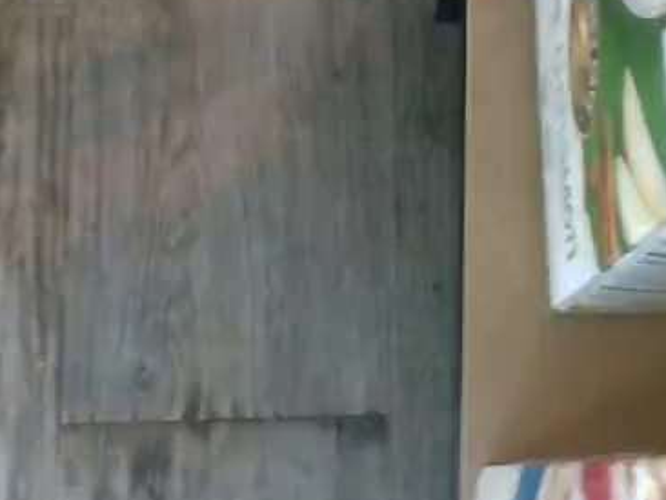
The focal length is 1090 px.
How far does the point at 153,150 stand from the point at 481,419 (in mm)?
193

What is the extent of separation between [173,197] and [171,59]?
2.38 inches

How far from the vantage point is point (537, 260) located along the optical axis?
0.374 m

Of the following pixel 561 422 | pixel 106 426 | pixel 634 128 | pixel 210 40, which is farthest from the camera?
pixel 210 40

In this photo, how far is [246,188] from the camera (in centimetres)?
46.8

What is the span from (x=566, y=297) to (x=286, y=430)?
0.153 metres

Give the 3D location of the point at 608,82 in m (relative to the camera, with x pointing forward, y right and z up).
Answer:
(0.273, 0.069, 0.042)

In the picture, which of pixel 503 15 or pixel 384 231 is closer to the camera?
pixel 503 15

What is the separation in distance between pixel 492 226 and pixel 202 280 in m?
0.138

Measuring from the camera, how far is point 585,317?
14.46 inches

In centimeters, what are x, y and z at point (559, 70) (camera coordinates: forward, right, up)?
(33.6, 7.0, 5.5)

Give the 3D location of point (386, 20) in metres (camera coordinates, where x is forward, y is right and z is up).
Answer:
(0.481, 0.024, 0.099)

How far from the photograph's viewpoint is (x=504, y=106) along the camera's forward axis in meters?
0.386

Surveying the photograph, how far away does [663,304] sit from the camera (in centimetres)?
34.0

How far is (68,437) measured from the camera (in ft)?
1.473

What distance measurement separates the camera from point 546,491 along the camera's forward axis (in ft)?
0.803

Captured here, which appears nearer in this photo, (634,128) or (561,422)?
(634,128)

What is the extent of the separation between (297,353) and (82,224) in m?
0.103

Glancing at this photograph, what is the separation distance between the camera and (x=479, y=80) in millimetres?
389

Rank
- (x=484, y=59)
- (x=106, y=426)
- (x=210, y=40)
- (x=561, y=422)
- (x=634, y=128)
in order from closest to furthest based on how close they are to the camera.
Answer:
(x=634, y=128)
(x=561, y=422)
(x=484, y=59)
(x=106, y=426)
(x=210, y=40)

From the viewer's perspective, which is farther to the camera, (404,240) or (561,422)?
(404,240)

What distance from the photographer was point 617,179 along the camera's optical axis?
10.55 inches
